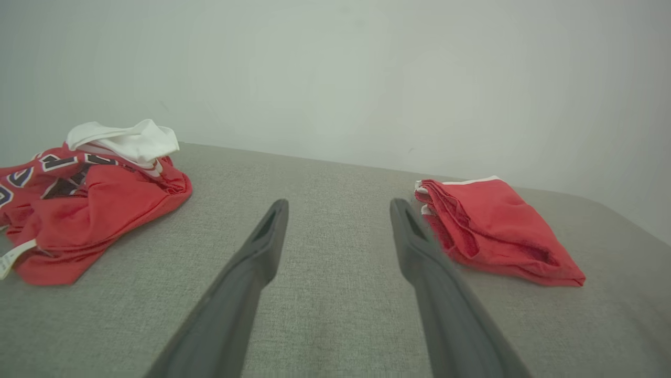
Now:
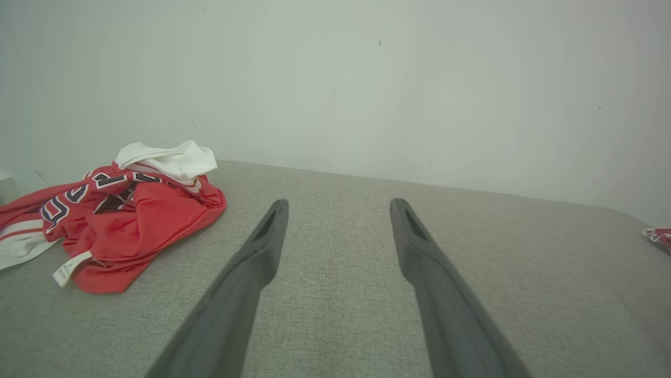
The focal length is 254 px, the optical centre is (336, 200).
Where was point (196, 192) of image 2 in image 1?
[156, 176]
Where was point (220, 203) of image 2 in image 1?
[184, 189]
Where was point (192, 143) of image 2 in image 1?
[150, 122]
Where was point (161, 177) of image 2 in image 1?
[117, 159]
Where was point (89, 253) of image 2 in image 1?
[34, 242]
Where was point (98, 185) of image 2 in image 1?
[45, 167]
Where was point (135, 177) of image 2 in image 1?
[87, 159]
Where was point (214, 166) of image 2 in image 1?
[175, 147]
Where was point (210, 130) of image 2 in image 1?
[180, 112]
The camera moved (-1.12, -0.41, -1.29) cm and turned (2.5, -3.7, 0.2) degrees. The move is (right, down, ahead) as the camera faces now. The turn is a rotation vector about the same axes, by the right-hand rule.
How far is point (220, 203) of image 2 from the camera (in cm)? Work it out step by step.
Match in image 1: (184, 189)
Lens distortion: small
Corrected for the turn = (184, 189) rotated by (-2.5, 3.7, -0.2) degrees = (206, 201)
Shift in x = 206 - 220 = -14 px
Pixels from centre = 206 - 336 = -130 px
Depth = (focal length * move right - pixels from centre * move ahead) / shift = (254 * (-1.12) - (-130) * (-1.29)) / (-14) = (-284.48 - 167.7) / (-14) = -452.18 / (-14) = 32.3 cm
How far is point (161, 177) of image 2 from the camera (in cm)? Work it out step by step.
Match in image 1: (117, 159)
Lens distortion: too large to triangulate
Estimated depth ~ 28.0 cm
